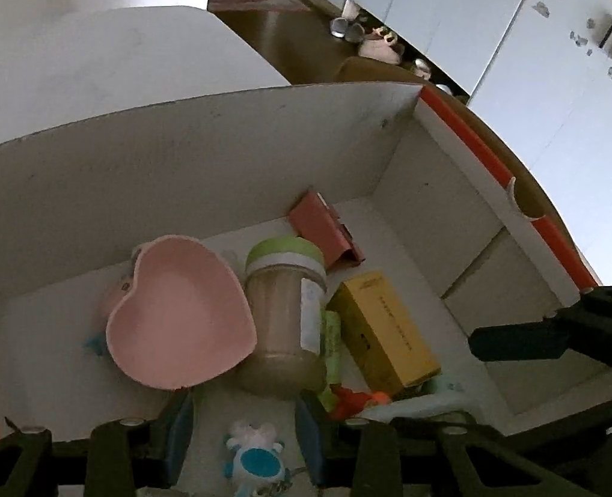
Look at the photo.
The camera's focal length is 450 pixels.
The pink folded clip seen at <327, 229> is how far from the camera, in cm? 28.0 cm
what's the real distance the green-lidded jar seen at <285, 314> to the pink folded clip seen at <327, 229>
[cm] 7.8 cm
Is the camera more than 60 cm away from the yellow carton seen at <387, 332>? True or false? false
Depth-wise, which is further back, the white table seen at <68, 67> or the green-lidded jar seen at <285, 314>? the white table
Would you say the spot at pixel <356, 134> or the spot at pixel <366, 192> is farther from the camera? the spot at pixel <366, 192>
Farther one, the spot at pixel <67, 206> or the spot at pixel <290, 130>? the spot at pixel <290, 130>
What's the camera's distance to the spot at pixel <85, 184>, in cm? 19.9 cm
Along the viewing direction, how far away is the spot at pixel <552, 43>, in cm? 151.5 cm
